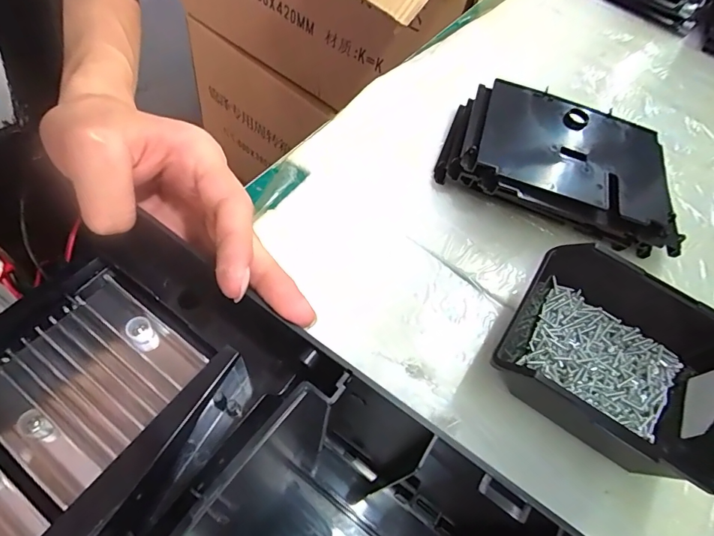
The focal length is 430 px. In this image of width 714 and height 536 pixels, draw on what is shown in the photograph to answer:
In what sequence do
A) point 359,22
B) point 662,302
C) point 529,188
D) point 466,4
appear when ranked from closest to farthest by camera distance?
point 662,302 < point 529,188 < point 466,4 < point 359,22

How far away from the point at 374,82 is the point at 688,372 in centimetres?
38.9

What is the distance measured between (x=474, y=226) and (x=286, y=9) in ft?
2.05

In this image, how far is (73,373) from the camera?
18.9 cm

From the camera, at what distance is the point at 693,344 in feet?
0.98

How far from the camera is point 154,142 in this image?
0.19 metres

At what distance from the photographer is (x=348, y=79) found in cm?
79.0

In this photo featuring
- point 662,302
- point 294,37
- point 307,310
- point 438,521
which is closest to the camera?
point 307,310

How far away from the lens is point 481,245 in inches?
14.83

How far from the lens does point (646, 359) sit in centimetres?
31.3

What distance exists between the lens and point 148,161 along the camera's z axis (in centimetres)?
19.2

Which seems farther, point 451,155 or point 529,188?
point 451,155

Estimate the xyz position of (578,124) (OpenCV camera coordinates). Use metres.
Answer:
(0.204, -0.132, 0.398)

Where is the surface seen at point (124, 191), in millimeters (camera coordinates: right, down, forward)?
(-98, -32, 183)

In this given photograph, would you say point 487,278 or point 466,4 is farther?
point 466,4

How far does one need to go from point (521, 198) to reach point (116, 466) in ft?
1.07

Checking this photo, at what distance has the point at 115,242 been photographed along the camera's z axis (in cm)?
21.3

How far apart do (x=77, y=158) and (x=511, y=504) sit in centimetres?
20.8

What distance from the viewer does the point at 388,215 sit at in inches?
15.27

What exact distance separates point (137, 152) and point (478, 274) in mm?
263

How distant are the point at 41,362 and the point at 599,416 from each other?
282 millimetres

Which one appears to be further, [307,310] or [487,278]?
[487,278]

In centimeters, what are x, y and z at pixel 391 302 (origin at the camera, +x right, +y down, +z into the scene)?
(2.6, 2.6, 33.5)
